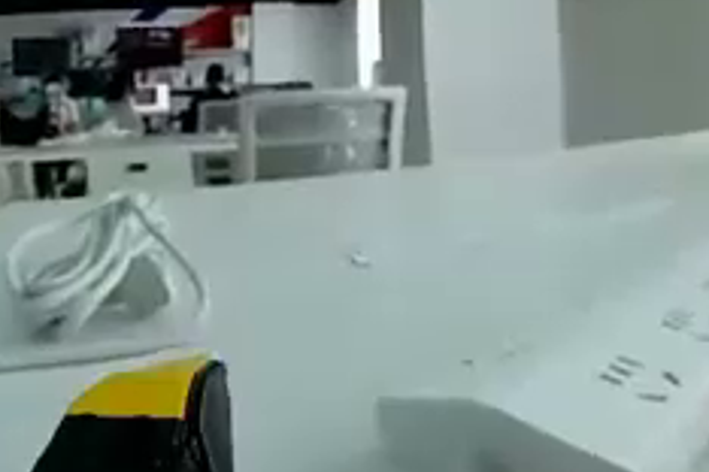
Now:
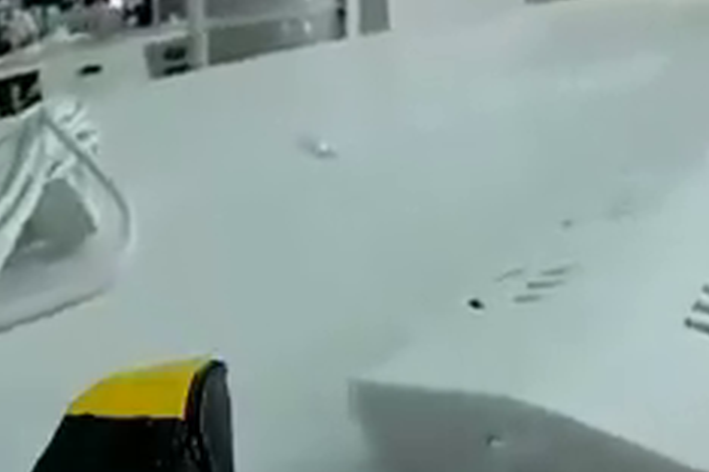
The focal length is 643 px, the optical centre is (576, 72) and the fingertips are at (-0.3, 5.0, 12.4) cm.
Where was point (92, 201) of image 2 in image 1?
[170, 278]
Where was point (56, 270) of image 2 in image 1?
[134, 327]
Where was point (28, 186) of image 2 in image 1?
[117, 258]
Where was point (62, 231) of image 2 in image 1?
[140, 298]
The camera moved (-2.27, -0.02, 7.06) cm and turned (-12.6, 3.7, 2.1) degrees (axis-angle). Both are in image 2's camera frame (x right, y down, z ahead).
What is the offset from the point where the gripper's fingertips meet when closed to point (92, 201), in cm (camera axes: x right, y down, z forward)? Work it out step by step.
In image 1: (170, 278)
Lens distortion: too large to triangulate
Estimated depth ≈ 23.2 cm
Right of the camera ≈ -22.5 cm
Down from the camera ≈ 6.0 cm
From the fingertips = (right, down, depth) − fingertips = (-22.5, 6.0, 23.2) − (-0.3, 5.0, 12.4) = (-22.2, 1.0, 10.8) cm
Between the fingers? no
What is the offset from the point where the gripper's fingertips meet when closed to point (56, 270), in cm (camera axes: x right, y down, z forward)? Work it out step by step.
In image 1: (134, 327)
Lens distortion: too large to triangulate
Estimated depth ≈ 19.5 cm
Right of the camera ≈ -22.0 cm
Down from the camera ≈ 8.4 cm
From the fingertips = (right, down, depth) − fingertips = (-22.0, 8.4, 19.5) − (-0.3, 5.0, 12.4) = (-21.7, 3.4, 7.1) cm
Between the fingers? no
